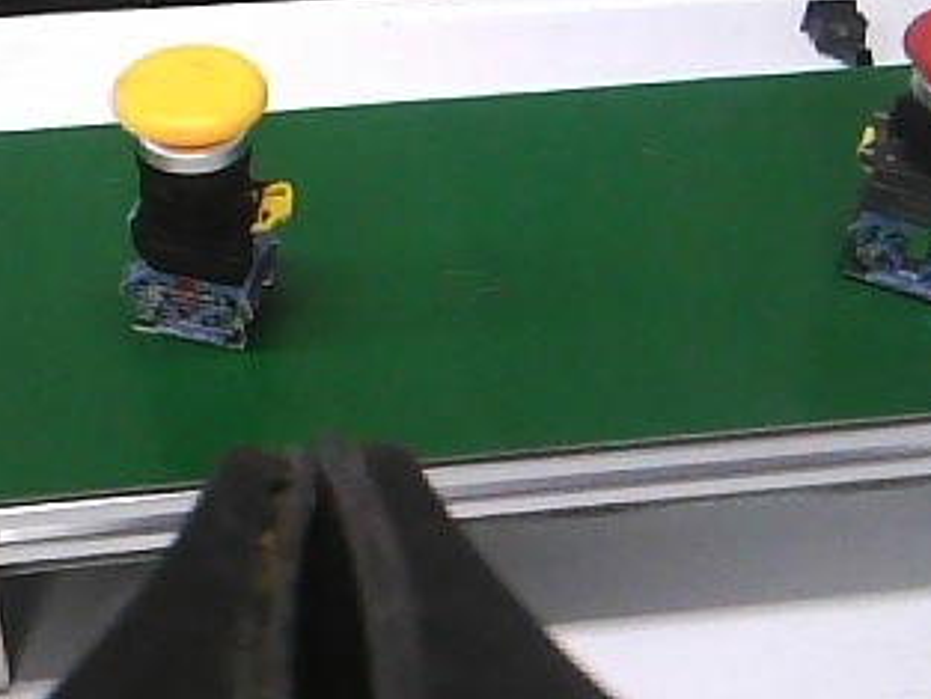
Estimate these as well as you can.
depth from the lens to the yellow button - 349 mm.
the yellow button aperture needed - 36 mm.
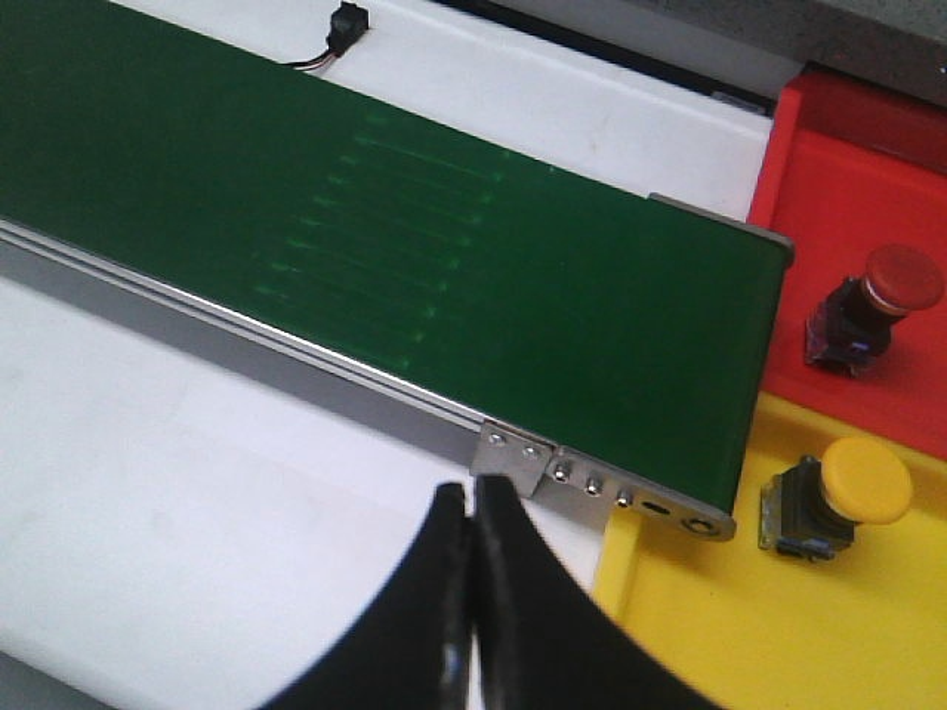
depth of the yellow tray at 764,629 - 349 mm.
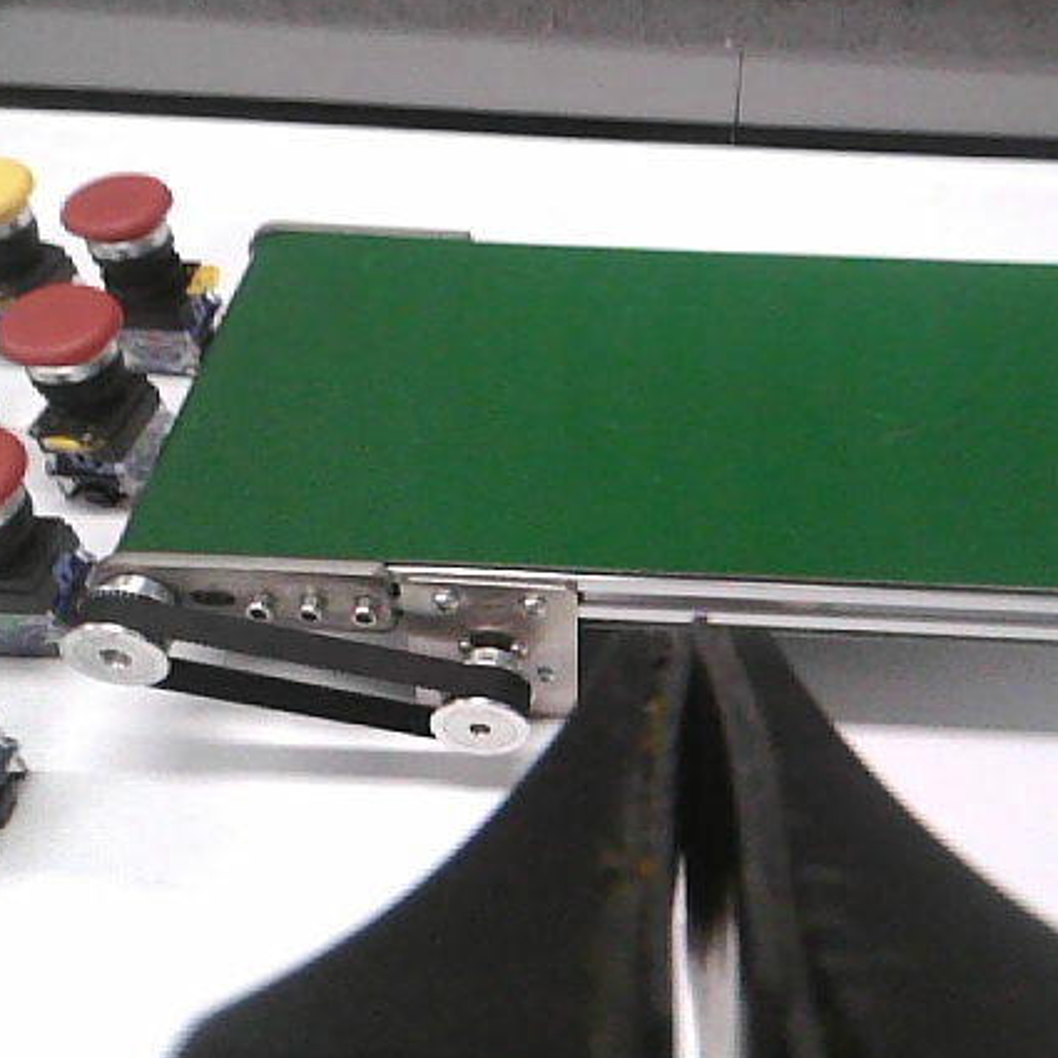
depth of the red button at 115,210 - 433 mm.
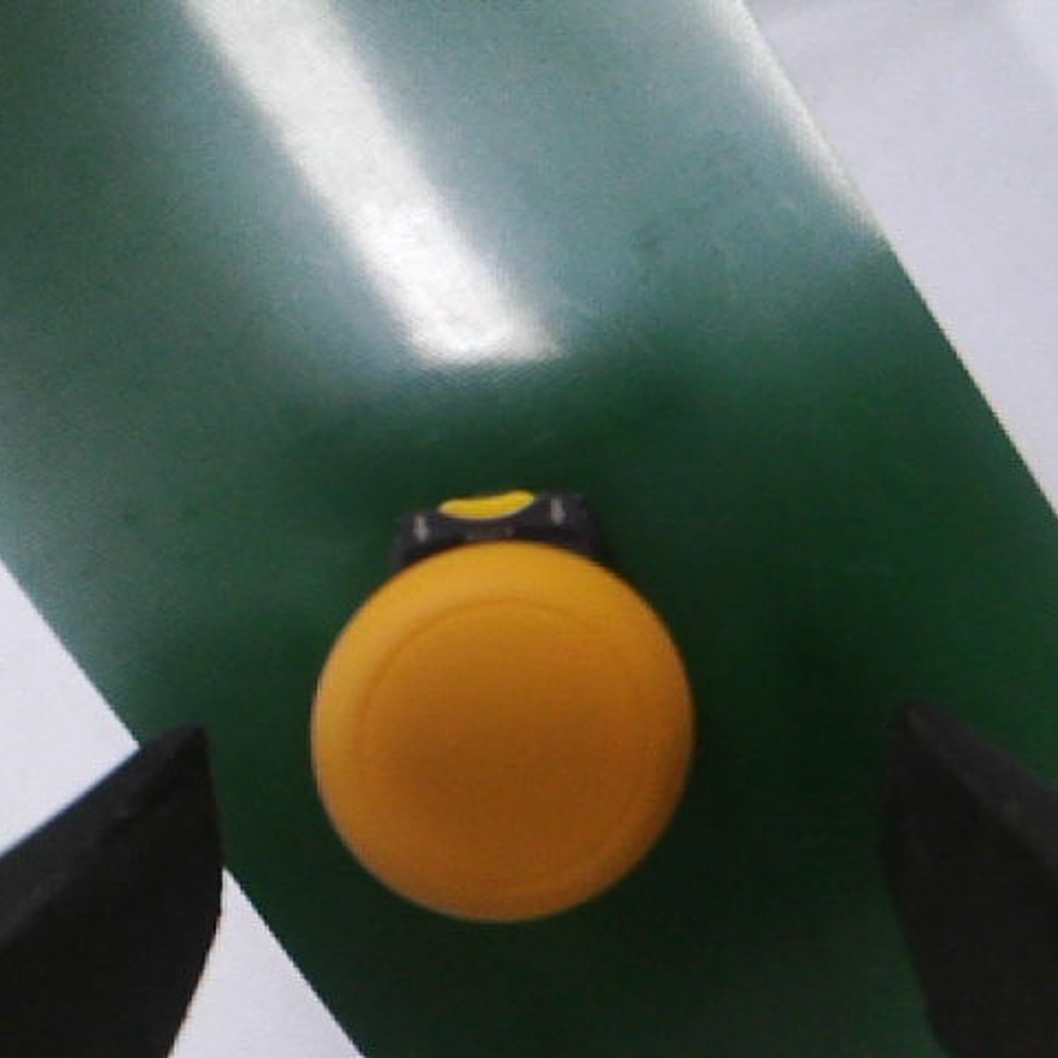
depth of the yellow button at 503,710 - 121 mm.
